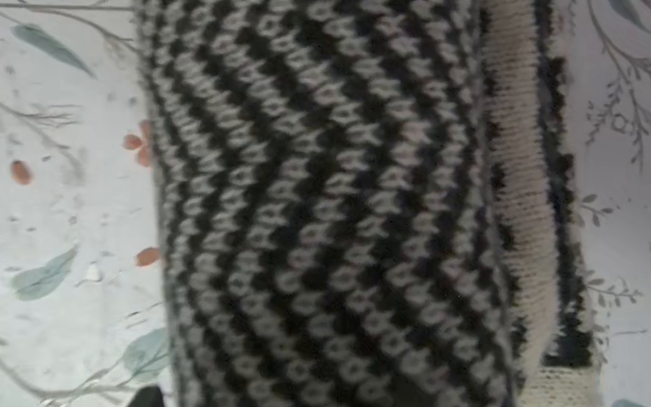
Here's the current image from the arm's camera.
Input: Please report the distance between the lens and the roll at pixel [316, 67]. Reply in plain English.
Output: It's about 11 centimetres away.
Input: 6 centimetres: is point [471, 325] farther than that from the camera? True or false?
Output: True.
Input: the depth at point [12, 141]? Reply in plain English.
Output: Its depth is about 17 centimetres.
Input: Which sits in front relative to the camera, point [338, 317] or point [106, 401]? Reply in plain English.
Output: Should be point [338, 317].
